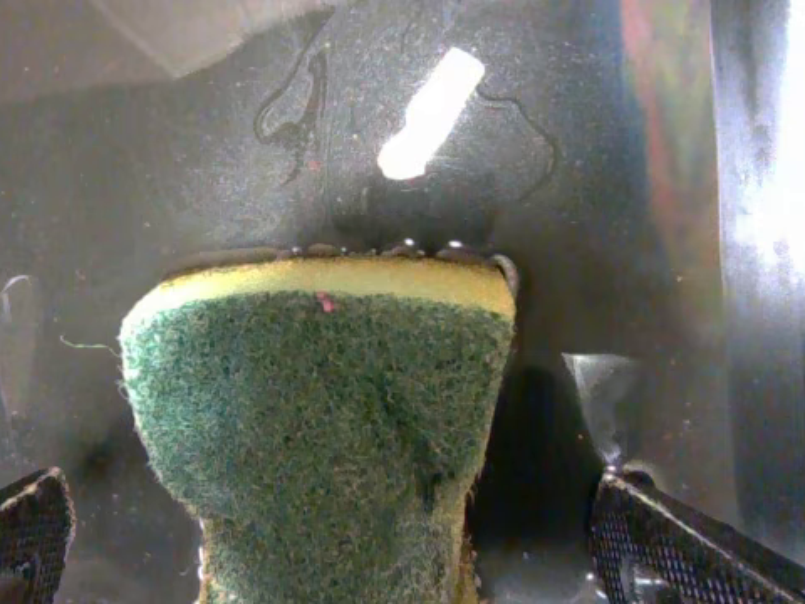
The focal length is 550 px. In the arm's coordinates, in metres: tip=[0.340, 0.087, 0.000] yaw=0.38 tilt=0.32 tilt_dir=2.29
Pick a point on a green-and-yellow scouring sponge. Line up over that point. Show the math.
Green-and-yellow scouring sponge: at (319, 438)
Where the gripper would land: (327, 499)
Error right in the picture: about 0.001 m
Error up in the picture: about 0.018 m
Picture right, in the arm's axes = (cos(yaw), sin(yaw)) = (cos(0.38), sin(0.38)) = (0.929, 0.371)
Picture up, in the arm's axes = (-sin(yaw), cos(yaw)) = (-0.371, 0.929)
Move = error right * picture right + error up * picture up = 0.001 * (0.929, 0.371) + 0.018 * (-0.371, 0.929) = (-0.006, 0.017) m
Goal = tip + move = (0.340, 0.087) + (-0.006, 0.017) = (0.334, 0.104) m
Distance to move = sqrt((-0.006)^2 + 0.017^2) = 0.018 m
Lined up already (within 0.02 m)? 0.018 < 0.02, so yes
